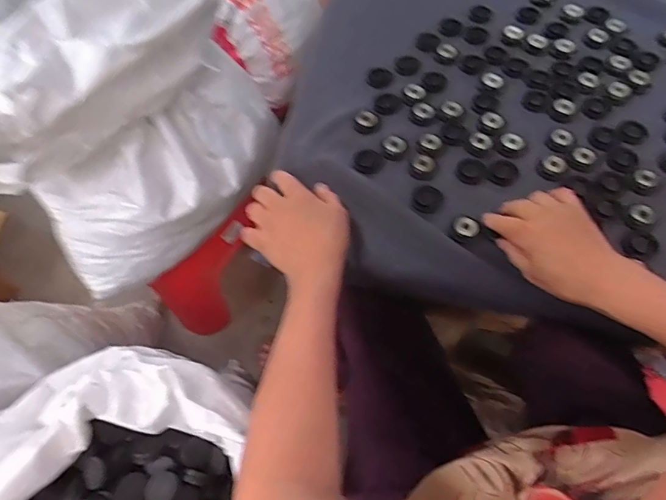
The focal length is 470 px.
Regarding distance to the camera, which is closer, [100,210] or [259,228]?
[259,228]

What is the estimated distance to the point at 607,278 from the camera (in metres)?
0.399

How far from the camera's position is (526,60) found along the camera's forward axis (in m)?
0.618

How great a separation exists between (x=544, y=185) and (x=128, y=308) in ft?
2.609

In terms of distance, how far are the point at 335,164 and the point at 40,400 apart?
42.4 centimetres

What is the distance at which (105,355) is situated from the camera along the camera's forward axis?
1.796 ft

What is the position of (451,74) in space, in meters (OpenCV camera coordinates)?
(0.155, -0.229, 0.612)

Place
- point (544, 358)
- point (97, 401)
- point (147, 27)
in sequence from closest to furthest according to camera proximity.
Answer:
point (97, 401), point (147, 27), point (544, 358)

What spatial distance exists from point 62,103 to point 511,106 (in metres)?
0.517

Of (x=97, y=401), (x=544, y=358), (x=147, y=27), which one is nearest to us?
(x=97, y=401)

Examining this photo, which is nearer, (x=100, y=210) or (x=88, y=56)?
(x=88, y=56)

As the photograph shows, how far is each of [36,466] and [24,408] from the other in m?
0.079

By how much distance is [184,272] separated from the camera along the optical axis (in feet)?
2.974

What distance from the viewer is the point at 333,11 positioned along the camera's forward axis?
46.12 inches

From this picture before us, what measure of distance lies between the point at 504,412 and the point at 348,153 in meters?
0.555

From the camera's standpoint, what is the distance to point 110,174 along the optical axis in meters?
0.648

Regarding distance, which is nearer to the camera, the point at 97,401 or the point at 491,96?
the point at 97,401

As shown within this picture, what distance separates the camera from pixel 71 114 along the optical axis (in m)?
0.524

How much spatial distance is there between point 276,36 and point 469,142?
63.6cm

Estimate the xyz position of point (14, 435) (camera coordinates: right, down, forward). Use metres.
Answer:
(-0.343, 0.200, 0.504)

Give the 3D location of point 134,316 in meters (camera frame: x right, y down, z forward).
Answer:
(-0.388, 0.129, 0.917)

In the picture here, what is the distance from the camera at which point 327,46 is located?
1245 mm

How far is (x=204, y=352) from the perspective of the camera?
0.927m
